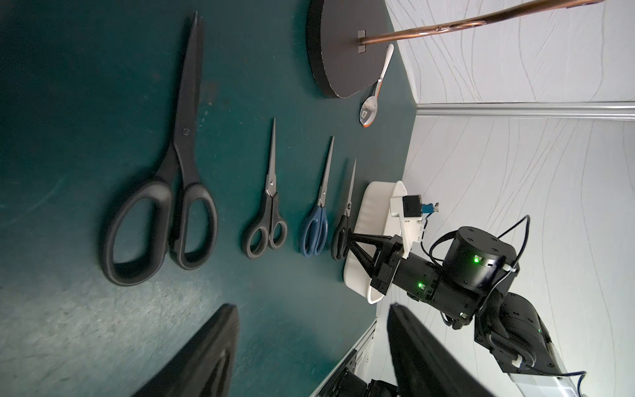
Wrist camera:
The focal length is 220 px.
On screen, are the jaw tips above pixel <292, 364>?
yes
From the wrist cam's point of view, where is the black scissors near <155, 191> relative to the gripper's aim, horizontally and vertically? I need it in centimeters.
10.4 to the left; 2.3 up
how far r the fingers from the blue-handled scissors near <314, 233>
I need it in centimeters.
22.8
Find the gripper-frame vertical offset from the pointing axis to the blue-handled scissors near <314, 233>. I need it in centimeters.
10.9 down
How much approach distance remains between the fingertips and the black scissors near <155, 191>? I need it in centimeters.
6.8
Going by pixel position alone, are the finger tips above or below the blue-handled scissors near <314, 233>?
below
